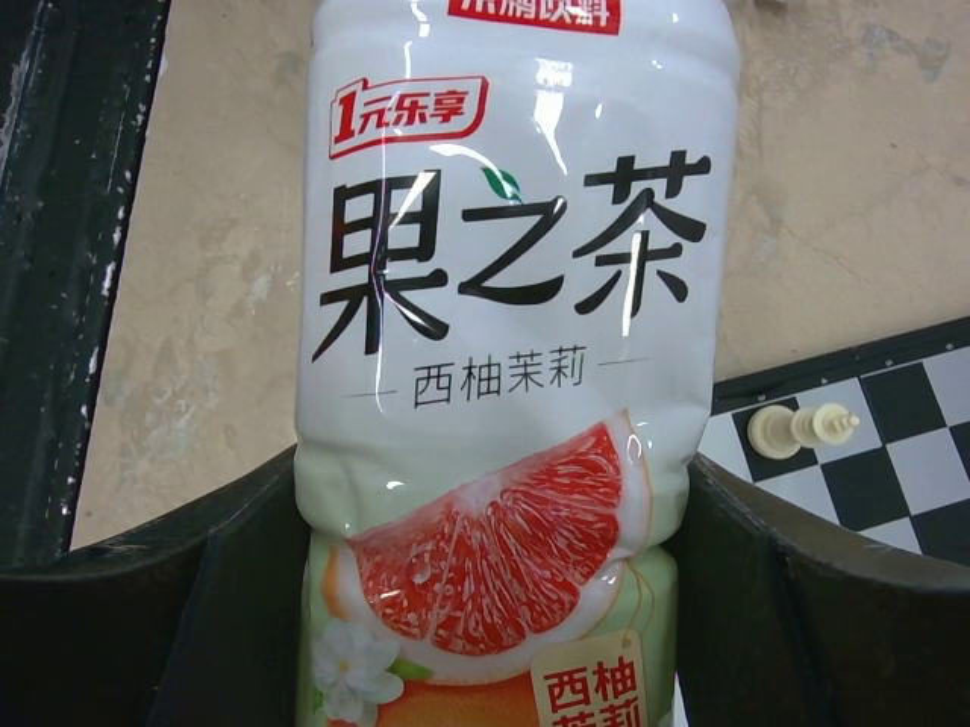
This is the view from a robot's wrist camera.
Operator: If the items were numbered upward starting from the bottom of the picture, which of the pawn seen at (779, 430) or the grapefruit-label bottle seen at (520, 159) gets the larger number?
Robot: The grapefruit-label bottle.
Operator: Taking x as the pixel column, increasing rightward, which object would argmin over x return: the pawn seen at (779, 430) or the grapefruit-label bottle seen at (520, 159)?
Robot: The grapefruit-label bottle.
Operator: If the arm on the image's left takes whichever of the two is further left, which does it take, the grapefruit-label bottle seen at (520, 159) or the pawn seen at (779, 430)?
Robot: The grapefruit-label bottle.
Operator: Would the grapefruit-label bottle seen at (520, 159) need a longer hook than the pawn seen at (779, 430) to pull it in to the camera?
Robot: No.
